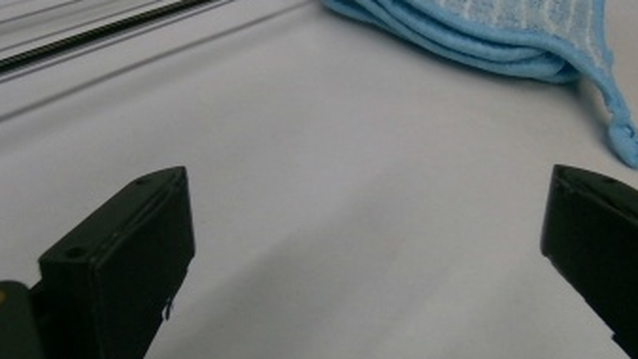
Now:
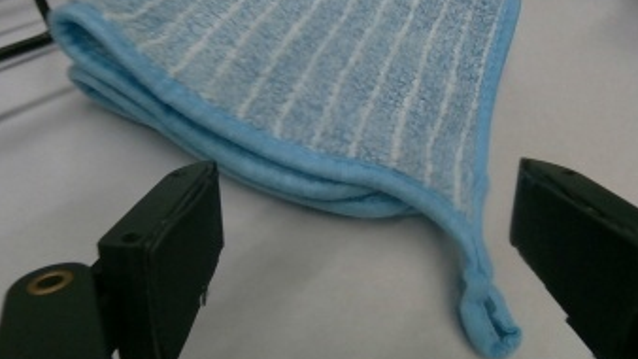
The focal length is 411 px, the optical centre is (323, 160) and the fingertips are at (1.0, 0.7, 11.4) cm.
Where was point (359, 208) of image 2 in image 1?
[527, 68]
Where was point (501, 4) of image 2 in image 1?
out of view
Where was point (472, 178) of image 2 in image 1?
[601, 53]
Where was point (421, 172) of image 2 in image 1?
[571, 40]
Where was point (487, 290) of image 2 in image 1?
[626, 118]
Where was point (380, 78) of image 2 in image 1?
out of view
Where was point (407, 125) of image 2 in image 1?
[551, 18]
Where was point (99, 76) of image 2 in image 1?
out of view
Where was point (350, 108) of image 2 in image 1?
[511, 5]
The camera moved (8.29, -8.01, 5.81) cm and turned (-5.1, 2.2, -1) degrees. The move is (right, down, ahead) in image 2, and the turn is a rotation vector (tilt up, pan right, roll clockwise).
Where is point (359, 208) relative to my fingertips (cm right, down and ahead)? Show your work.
Same point in image 1: (527, 68)
Lens distortion: small
Without the rotation = (527, 68) rotated by (5.1, -2.2, 1) degrees = (514, 34)
Disparity in y = 34 - 208 = -174 px
Pixels from centre = 34 - 160 = -126 px
Depth = (focal length * move down - pixels from centre * move ahead) / disparity = (411 * (-8.01) - (-126) * 5.81) / (-174) = (-3292.11 - (-732.06)) / (-174) = -2560.05 / (-174) = 14.7 cm
Right of the camera = (x - centre x) * depth / focal length = (359 - 323) * 14.7 / 411 = 1.3 cm
Down from the camera = (y - centre y) * depth / focal length = (208 - 160) * 14.7 / 411 = 1.7 cm
Offset = (right, down, depth) - fingertips = (1.3, 1.7, 14.7) - (1.0, 0.7, 11.4) = (0.3, 1.0, 3.3) cm
If I closed now, would that point be between the fingertips? no
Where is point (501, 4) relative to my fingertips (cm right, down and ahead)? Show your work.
Same point in image 1: out of view, so can't triangulate
Depth by eye ≈ 19.5 cm
Right of the camera = (x - centre x) * depth / focal length = (501 - 323) * 19.5 / 411 = 8.4 cm
Down from the camera = (y - centre y) * depth / focal length = (4 - 160) * 19.5 / 411 = -7.4 cm
Offset = (right, down, depth) - fingertips = (8.4, -7.4, 19.5) - (1.0, 0.7, 11.4) = (7.4, -8.1, 8.1) cm
If I closed now, would that point be between the fingertips? no
